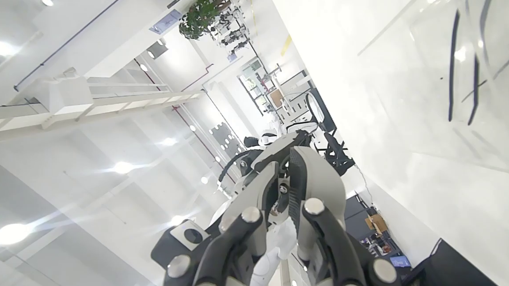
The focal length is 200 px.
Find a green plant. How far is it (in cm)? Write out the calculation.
Location: (195, 22)
Opposite edges: (185, 37), (212, 3)
Size in pixels = √((212 − 185)² + (37 − 3)²) = 43 px
True size ≈ 105.1 cm
Depth = focal length × true size / size in pixels = 200 × 105.1 / 43 = 488.8 cm
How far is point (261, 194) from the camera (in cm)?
9.7
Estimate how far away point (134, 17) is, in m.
4.217
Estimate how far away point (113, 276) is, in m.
3.814
